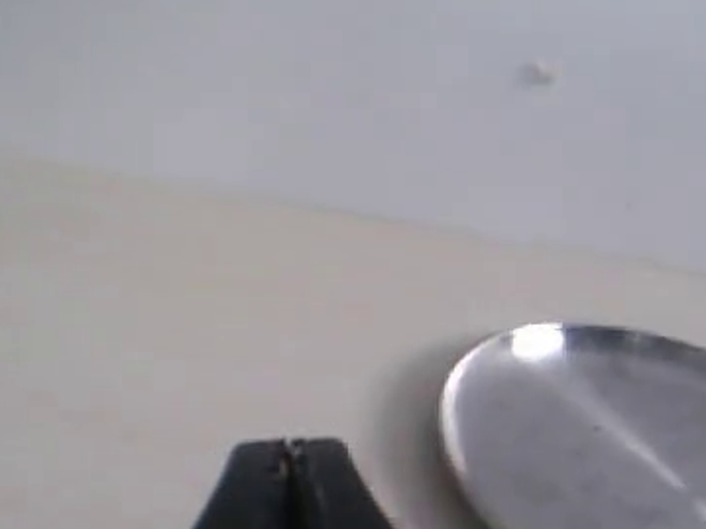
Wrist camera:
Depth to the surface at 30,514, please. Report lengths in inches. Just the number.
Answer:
15.3
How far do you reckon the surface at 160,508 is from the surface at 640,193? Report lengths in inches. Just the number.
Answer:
17.4
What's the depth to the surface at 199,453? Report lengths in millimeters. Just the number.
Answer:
446
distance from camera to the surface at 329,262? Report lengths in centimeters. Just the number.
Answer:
64.5
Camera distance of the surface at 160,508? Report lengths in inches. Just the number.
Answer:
16.0
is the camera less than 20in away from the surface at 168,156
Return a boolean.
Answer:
false
